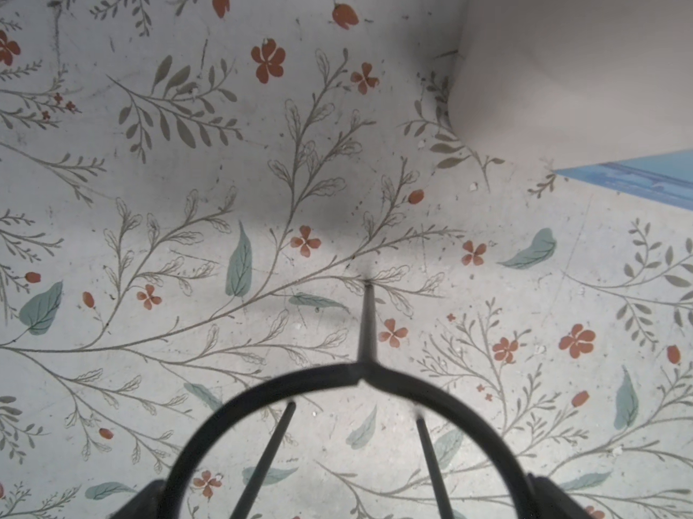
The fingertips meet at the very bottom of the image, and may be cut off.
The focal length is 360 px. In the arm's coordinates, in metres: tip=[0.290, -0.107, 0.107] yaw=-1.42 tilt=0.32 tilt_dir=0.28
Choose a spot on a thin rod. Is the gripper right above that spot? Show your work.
Thin rod: pixel (277, 436)
Going straight down, the gripper lands at: (351, 366)
Error right in the image ≈ -0.040 m
Error up in the image ≈ -0.035 m
Image right, in the arm's axes = (cos(yaw), sin(yaw)) = (cos(-1.42), sin(-1.42)) = (0.150, -0.989)
Image up, in the arm's axes = (-sin(yaw), cos(yaw)) = (0.989, 0.150)
Move = error right · image right + error up · image up = -0.040 · (0.150, -0.989) + (-0.035) · (0.989, 0.150) = (-0.041, 0.034) m
Target = tip + move = (0.290, -0.107) + (-0.041, 0.034) = (0.249, -0.073) m
Distance to move = √((-0.041)² + 0.034²) = 0.053 m
Lined up (within 0.02 m)? 0.053 ≥ 0.02, so no
